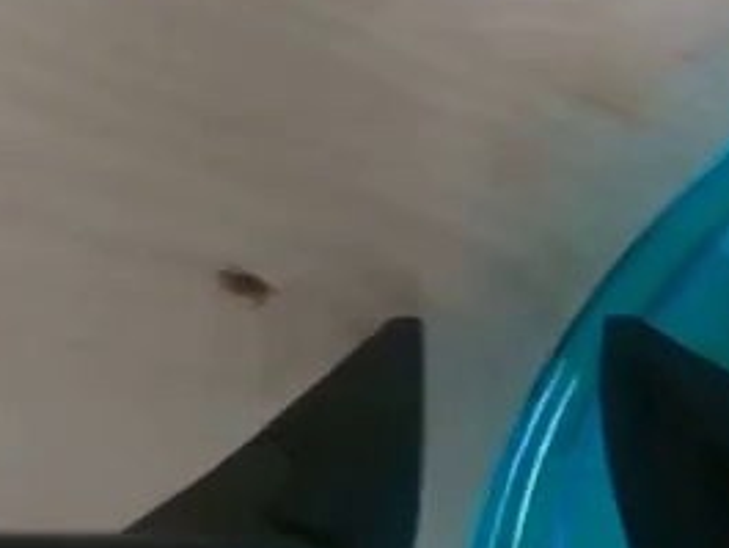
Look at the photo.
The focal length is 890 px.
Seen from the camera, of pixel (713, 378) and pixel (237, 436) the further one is pixel (237, 436).
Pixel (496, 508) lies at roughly 13 cm from the camera.
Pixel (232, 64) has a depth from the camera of 10 cm.
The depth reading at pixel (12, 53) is 10 cm.
